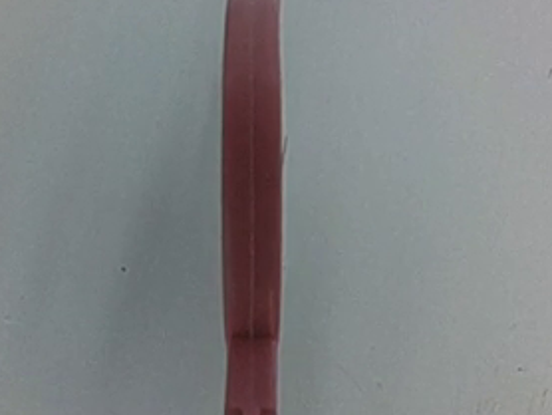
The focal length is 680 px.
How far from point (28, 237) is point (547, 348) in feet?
0.91

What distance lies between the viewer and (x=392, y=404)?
32.4cm

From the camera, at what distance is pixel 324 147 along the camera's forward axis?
36.7 cm

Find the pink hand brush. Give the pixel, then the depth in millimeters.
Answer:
(253, 265), 111 millimeters

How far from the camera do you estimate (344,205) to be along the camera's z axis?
0.36m

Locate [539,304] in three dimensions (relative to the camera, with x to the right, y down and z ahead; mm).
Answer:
(147, 55, 359)

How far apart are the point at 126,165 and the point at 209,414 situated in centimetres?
13.0

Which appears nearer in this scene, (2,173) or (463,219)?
(2,173)

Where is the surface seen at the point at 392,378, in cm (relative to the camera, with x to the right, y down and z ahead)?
(5.8, 8.5, 32.8)

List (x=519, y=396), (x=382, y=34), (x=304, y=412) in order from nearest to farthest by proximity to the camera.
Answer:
(x=304, y=412)
(x=519, y=396)
(x=382, y=34)

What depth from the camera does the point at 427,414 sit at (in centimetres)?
32.5

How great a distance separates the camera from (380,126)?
37.9 centimetres

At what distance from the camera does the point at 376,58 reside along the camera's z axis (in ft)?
1.30

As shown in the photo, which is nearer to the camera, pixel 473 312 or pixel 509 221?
pixel 473 312

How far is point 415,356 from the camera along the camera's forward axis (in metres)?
0.34

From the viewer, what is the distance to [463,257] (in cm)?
36.0

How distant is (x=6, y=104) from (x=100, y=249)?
9.5 centimetres

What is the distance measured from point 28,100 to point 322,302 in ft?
0.61
